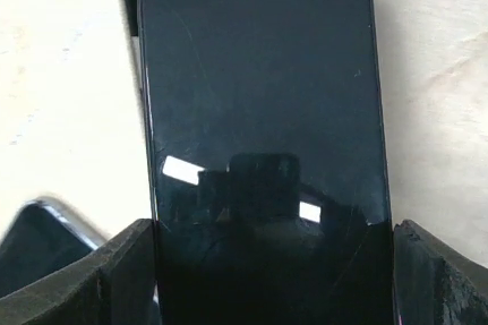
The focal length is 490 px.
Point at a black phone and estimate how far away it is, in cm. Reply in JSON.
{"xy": [267, 148], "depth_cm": 14.2}
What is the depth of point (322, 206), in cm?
14.3
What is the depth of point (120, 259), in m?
0.110
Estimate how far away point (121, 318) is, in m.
0.110
